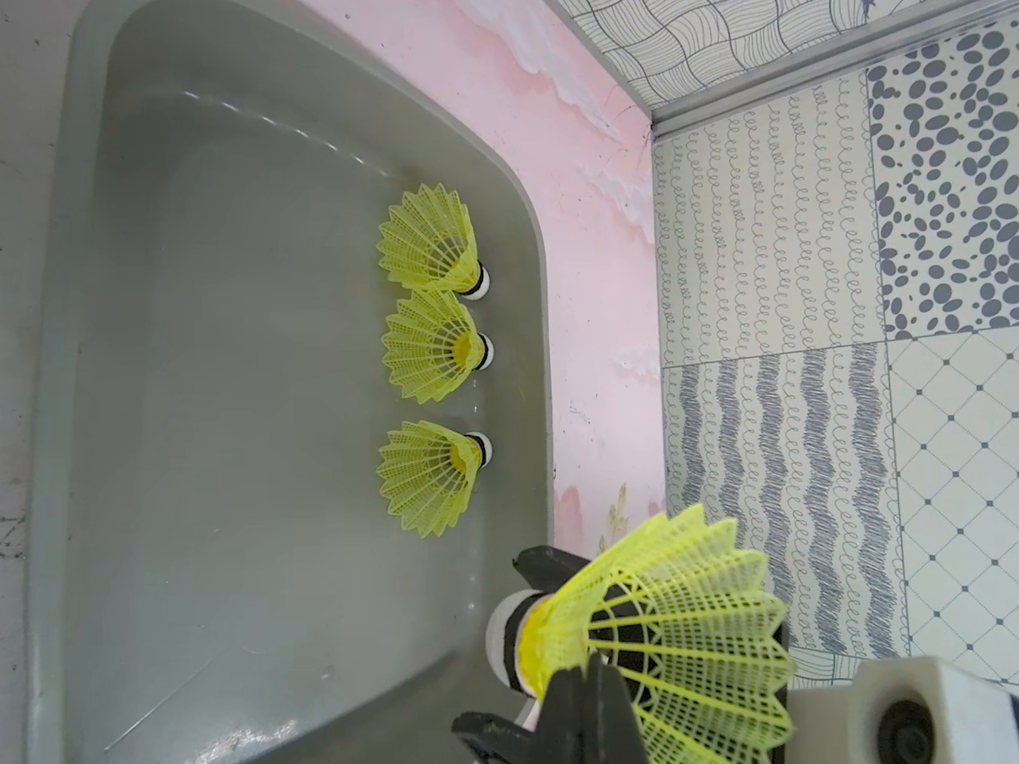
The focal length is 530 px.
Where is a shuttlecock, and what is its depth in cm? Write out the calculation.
Position in the image: (430, 257)
Edge pixels: (409, 192), (440, 289)
Apparent span = sqrt((440 - 409)**2 + (289 - 192)**2) = 102 px
Real span ~ 6.4 cm
Distance from the camera = focal length * real span / apparent span = 530 * 6.4 / 102 = 33.3 cm
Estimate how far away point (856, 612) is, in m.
0.631
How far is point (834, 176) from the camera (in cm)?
66.1
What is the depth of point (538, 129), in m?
0.491
